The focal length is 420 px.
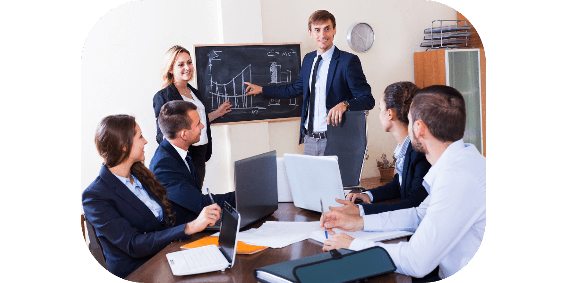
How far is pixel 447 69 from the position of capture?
3.24 metres

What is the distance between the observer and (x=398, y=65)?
3.21 meters

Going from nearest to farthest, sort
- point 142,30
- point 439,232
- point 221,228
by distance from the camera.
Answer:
point 439,232 < point 221,228 < point 142,30

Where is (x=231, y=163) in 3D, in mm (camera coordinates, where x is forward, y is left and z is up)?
(2910, 361, -157)

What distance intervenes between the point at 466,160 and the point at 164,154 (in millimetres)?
1373

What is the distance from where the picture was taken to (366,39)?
3127 millimetres

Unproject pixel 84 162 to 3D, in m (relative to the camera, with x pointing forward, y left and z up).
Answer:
(2.45, 1.17, -0.12)

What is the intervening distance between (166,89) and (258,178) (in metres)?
1.13

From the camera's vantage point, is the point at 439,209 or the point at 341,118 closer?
the point at 439,209

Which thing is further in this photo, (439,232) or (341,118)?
(341,118)

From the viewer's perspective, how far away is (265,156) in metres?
1.96

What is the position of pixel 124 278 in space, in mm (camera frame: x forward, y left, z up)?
(1675, 638, -551)

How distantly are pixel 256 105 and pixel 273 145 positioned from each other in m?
0.32

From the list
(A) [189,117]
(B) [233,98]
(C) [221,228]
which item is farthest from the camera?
(B) [233,98]

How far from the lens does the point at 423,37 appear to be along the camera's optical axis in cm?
320

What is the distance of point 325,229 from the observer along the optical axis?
171 cm

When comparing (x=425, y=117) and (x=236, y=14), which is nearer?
(x=425, y=117)

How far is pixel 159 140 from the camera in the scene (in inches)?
102

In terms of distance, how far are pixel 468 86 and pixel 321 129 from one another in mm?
1308

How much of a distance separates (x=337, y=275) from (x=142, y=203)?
36.6 inches

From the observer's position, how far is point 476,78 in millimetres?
3316

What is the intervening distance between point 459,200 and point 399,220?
408mm

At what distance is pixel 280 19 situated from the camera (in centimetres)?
303
